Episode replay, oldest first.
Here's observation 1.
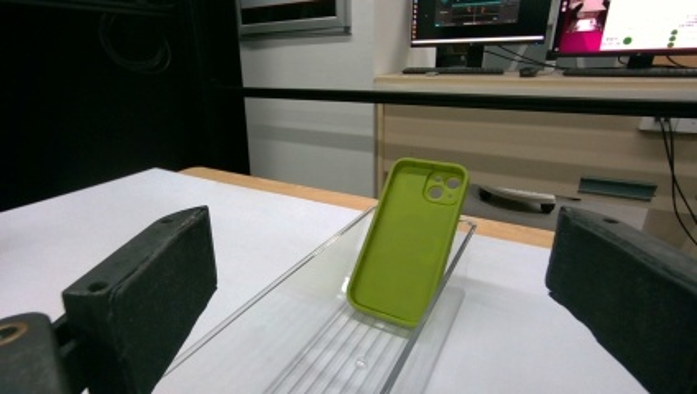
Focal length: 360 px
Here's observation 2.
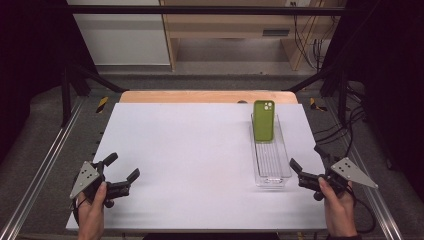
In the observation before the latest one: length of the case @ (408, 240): 15 cm
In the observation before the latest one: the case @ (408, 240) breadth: 8 cm
